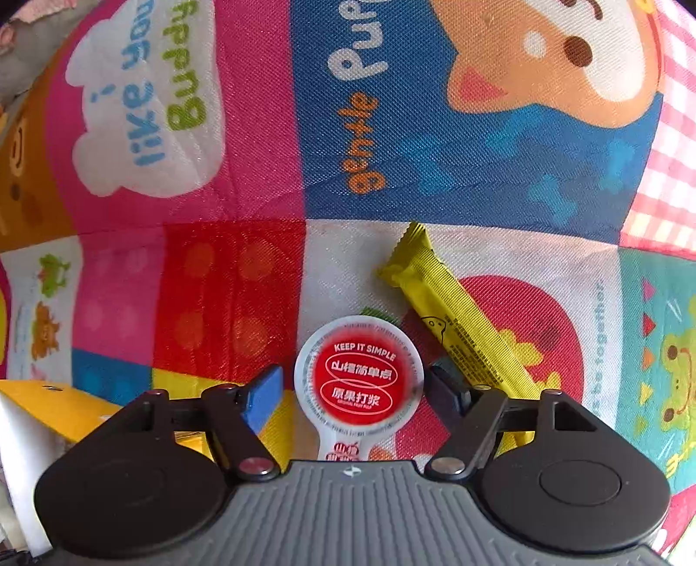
The camera sees the colourful cartoon play mat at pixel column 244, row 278 at a depth of 0.180 m.
The actual distance between the long yellow snack bar at pixel column 452, row 317 and the round red-lidded snack cup at pixel column 360, row 379 is close to 0.051 m.
The round red-lidded snack cup measures 0.053 m across.
